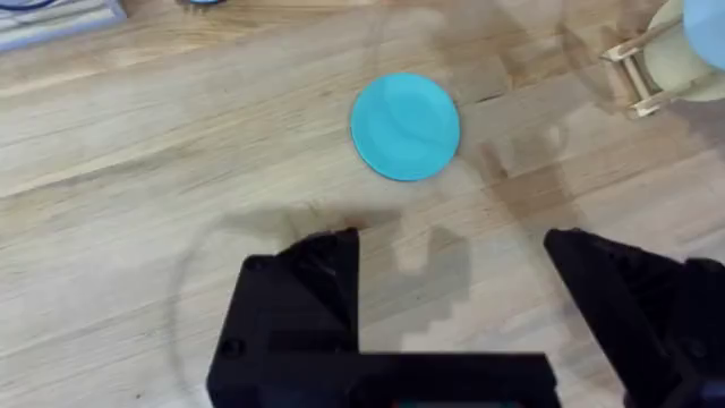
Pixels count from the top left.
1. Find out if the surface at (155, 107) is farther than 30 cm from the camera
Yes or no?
Yes
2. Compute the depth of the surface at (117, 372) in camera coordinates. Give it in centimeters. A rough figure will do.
37
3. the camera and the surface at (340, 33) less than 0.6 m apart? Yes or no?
Yes
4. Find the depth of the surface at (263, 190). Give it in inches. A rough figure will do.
16
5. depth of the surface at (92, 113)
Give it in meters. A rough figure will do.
0.40
